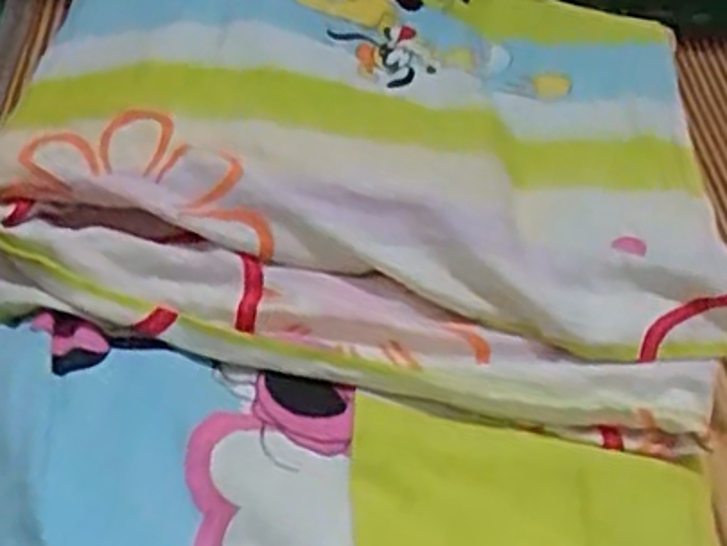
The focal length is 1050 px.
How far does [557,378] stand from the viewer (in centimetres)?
57.7

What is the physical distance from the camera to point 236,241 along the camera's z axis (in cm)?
59.2

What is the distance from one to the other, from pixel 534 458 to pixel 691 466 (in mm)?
87

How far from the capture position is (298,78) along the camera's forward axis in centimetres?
70.7

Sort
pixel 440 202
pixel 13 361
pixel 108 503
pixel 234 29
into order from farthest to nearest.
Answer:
pixel 234 29
pixel 440 202
pixel 13 361
pixel 108 503

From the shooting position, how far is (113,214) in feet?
1.972

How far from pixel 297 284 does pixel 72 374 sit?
0.131 m

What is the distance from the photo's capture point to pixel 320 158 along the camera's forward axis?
2.067ft

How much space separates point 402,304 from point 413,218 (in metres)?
0.053

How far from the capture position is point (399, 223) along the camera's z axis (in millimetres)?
612

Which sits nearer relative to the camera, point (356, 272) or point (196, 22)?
point (356, 272)

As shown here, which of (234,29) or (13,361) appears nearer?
(13,361)

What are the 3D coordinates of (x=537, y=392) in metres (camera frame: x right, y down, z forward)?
(0.094, 0.064, 0.567)

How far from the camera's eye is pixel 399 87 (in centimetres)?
74.8

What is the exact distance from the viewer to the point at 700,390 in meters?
0.599

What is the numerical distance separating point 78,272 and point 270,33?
0.258 m

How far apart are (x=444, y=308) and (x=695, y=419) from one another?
5.86 inches

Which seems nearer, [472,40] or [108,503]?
[108,503]

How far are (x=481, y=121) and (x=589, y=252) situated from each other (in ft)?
0.484

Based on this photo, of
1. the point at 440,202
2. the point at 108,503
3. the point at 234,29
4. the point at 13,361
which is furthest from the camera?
the point at 234,29

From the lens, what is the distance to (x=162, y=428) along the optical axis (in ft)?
1.734

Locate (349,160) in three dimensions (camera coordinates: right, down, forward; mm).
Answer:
(-9, -67, 628)

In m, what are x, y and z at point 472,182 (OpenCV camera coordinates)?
(0.067, -0.055, 0.641)
